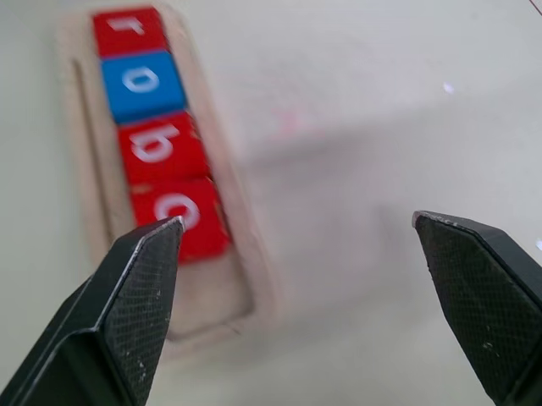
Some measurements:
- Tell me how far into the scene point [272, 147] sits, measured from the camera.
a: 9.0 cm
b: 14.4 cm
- b
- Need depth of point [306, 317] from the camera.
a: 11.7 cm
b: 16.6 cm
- a
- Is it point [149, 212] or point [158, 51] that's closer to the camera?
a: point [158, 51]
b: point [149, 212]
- b
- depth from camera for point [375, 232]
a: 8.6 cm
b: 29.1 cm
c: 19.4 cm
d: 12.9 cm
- d
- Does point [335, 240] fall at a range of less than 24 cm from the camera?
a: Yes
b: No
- a
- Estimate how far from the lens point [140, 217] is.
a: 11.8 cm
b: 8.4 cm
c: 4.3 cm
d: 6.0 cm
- a
